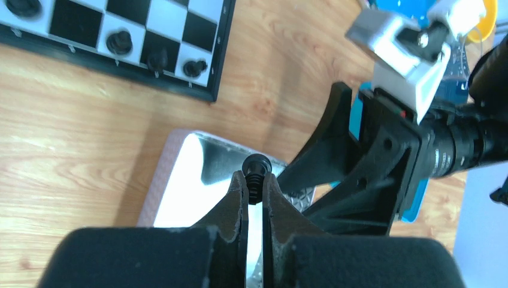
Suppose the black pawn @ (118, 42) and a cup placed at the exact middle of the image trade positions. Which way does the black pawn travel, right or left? right
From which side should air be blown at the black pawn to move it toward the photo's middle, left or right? left
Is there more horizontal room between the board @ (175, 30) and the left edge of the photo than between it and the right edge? no
